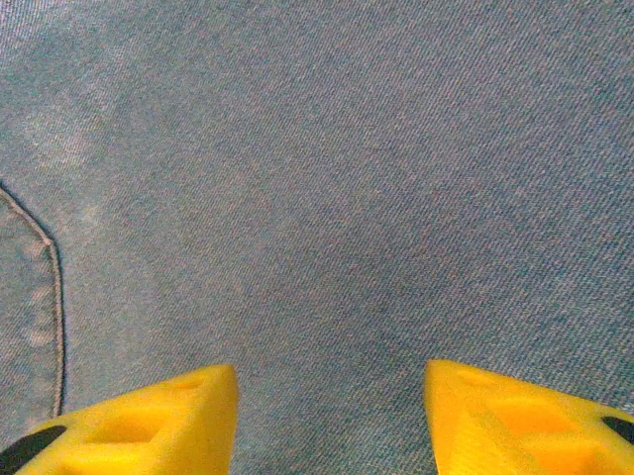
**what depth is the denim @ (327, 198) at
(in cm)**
13.6 centimeters

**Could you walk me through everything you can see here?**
A stretch of worn blue-grey denim with a fine diagonal weave fills nearly the whole view, with a curved stitched seam running down the left side. Two yellow gripper fingers poke in from the bottom corners, with a gap between them and nothing held there.

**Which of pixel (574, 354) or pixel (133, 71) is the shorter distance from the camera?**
pixel (574, 354)

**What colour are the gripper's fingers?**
They are bright yellow.

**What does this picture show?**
It shows a close-up of faded denim fabric with the two fingers of an open gripper in front of it.

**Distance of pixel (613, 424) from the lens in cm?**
6.0 centimeters

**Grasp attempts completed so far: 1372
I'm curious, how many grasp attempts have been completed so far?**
1372 grasp attempts

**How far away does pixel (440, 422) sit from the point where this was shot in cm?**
8.2 centimeters

